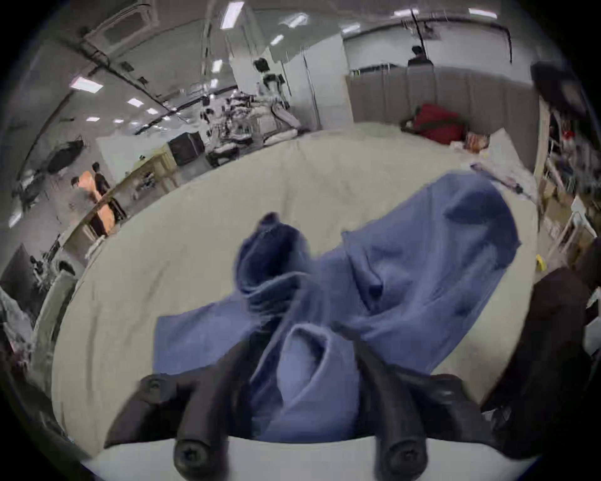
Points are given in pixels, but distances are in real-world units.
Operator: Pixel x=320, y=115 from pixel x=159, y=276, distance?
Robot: 3.567m
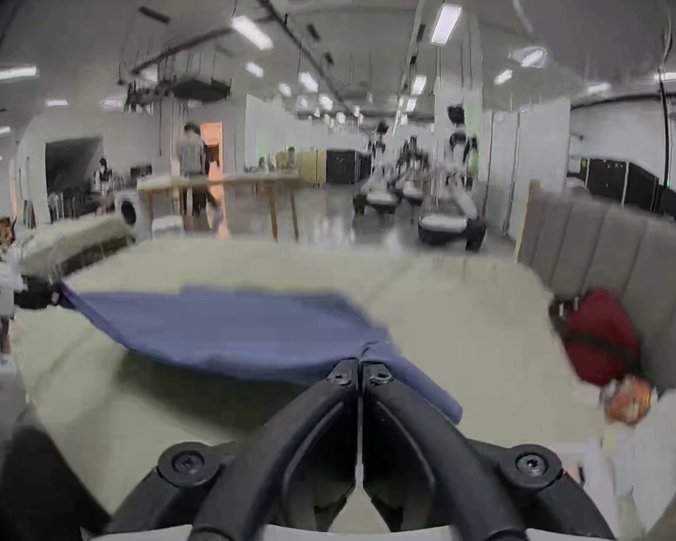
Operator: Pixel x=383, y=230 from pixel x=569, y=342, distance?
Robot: 2.796m
